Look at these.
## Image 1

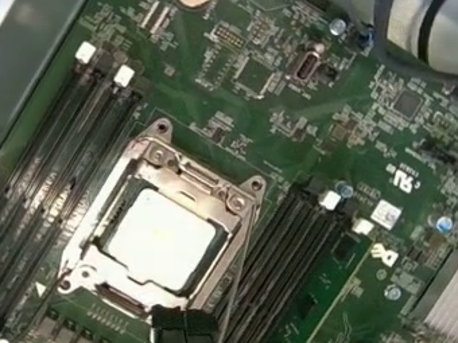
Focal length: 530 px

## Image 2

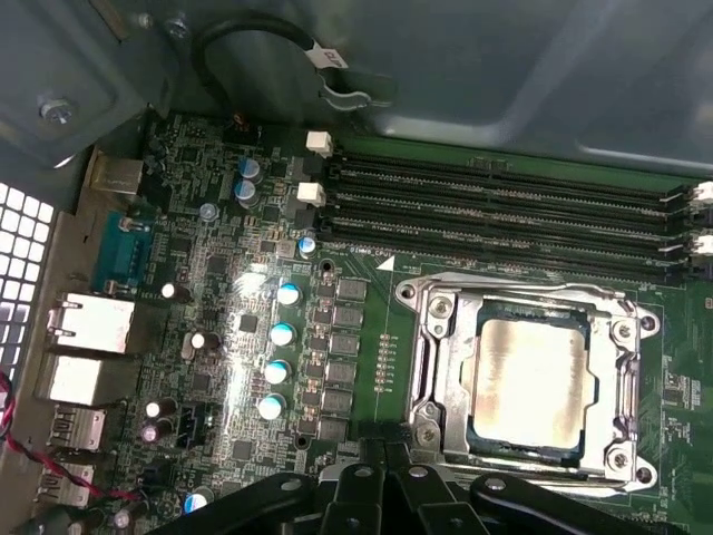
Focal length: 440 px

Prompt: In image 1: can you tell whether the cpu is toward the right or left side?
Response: Left

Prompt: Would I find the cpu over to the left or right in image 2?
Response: Right

